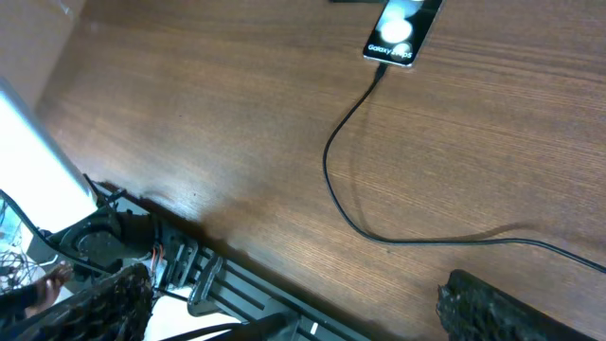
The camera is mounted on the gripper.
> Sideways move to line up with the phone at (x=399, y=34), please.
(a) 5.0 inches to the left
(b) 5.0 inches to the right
b
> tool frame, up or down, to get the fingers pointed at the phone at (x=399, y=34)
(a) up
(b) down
a
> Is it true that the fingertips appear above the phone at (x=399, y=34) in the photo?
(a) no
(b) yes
a
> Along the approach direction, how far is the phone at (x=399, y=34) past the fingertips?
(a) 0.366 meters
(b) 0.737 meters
a
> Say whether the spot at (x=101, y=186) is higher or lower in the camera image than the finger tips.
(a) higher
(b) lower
a
